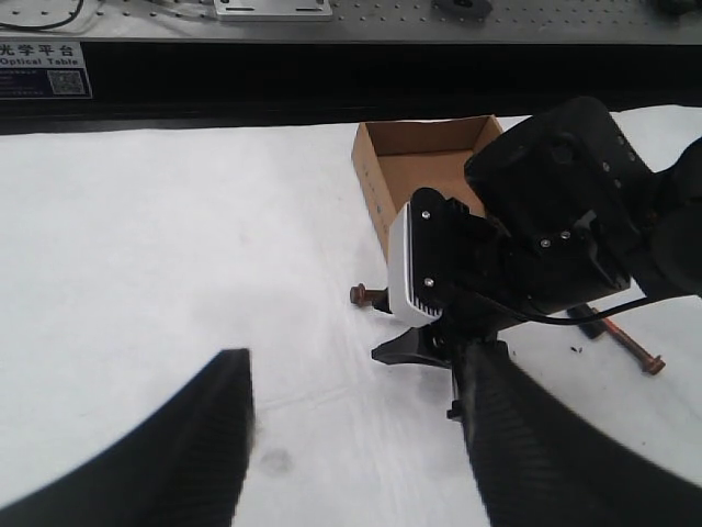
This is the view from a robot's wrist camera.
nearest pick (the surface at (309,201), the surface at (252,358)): the surface at (252,358)
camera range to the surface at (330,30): 590mm
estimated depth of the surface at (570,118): 279mm
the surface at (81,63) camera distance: 537mm
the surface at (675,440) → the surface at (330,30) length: 505mm
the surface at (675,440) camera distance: 443mm
